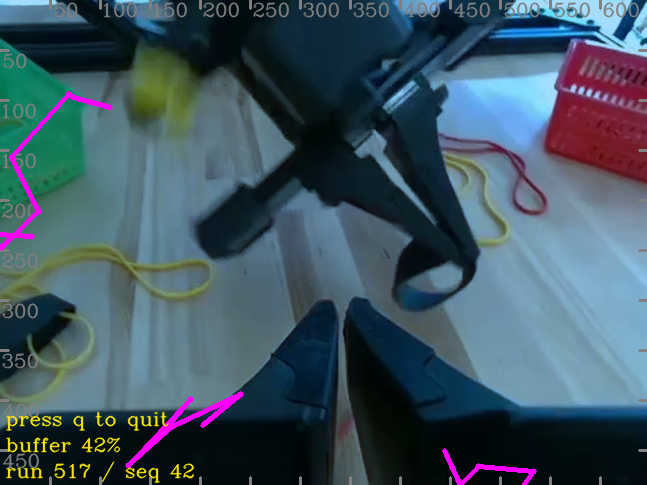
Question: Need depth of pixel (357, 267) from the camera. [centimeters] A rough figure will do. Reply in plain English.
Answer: The range from the camera to pixel (357, 267) is 27 cm.

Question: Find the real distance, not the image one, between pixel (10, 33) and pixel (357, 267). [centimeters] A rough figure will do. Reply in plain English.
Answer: Pixel (357, 267) lies at a distance from pixel (10, 33) of about 42 cm.

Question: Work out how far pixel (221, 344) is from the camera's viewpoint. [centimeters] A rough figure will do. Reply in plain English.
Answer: The camera depth at pixel (221, 344) is 23 cm.

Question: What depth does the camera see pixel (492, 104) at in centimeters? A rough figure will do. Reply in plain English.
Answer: From the look of it, pixel (492, 104) is 43 cm from the camera.

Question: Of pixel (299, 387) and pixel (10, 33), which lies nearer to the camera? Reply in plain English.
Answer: In this photo, of pixel (299, 387) and pixel (10, 33), the one closer to the camera is pixel (299, 387).

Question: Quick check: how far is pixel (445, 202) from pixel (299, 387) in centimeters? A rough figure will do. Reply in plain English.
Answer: The direct distance between pixel (445, 202) and pixel (299, 387) works out to 16 cm.

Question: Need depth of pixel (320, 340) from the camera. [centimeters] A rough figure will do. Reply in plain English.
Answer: From the look of it, pixel (320, 340) is 8 cm from the camera.

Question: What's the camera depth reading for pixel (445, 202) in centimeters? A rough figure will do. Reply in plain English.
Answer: The camera depth at pixel (445, 202) is 20 cm.

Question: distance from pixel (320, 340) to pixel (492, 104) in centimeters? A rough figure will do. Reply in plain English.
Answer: A string stretched from pixel (320, 340) to pixel (492, 104) would measure 41 cm.

